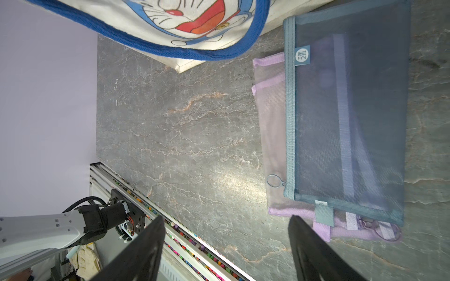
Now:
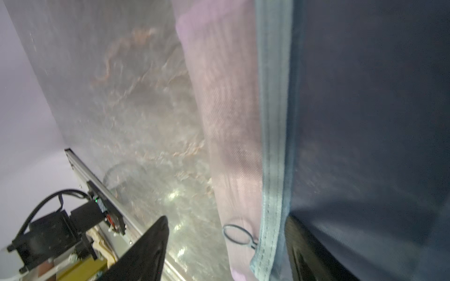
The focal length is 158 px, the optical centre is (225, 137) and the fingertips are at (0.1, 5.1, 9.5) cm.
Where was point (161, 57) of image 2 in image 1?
[227, 103]
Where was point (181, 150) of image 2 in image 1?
[227, 144]
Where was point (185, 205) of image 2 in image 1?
[221, 179]
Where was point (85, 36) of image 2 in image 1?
[178, 89]
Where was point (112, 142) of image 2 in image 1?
[169, 147]
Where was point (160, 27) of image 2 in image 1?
[230, 93]
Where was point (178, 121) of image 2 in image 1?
[230, 129]
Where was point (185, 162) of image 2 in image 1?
[228, 151]
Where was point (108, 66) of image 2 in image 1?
[190, 104]
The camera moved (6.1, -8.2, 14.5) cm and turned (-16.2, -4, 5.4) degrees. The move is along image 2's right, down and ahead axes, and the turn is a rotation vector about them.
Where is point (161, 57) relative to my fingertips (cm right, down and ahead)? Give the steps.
Match in image 1: (227, 103)
Lens distortion: small
Without the rotation = (227, 103) rotated by (16.2, 4, -5.4) degrees = (233, 51)
Disparity in x = 233 - 161 = 72 px
Pixels from centre = 233 - 225 = 8 px
Depth = (focal length * move right - pixels from centre * move ahead) / disparity = (158 * 6.1 - 8 * 14.5) / 72 = (963.8 - 116) / 72 = 847.8 / 72 = 11.8 cm
Right of the camera ~ -4.8 cm
Down from the camera ~ -5.5 cm
From the fingertips = (right, down, depth) - fingertips = (-4.8, -5.5, 11.8) - (0.1, 5.1, 9.5) = (-4.9, -10.6, 2.3) cm
If I closed now, would that point be between the fingertips? no
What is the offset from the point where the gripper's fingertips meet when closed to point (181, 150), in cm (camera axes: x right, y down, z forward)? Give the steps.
Match in image 1: (227, 144)
Lens distortion: small
Without the rotation = (227, 144) rotated by (16.2, 4, -5.4) degrees = (237, 98)
Disparity in x = 237 - 181 = 56 px
Pixels from centre = 237 - 225 = 12 px
Depth = (focal length * move right - pixels from centre * move ahead) / disparity = (158 * 6.1 - 12 * 14.5) / 56 = (963.8 - 174) / 56 = 789.8 / 56 = 14.1 cm
Right of the camera = (x - centre x) * depth / focal length = (181 - 225) * 14.1 / 158 = -3.9 cm
Down from the camera = (y - centre y) * depth / focal length = (150 - 137) * 14.1 / 158 = 1.2 cm
From the fingertips = (right, down, depth) - fingertips = (-3.9, 1.2, 14.1) - (0.1, 5.1, 9.5) = (-4.0, -3.9, 4.6) cm
If I closed now, would that point be between the fingertips? no
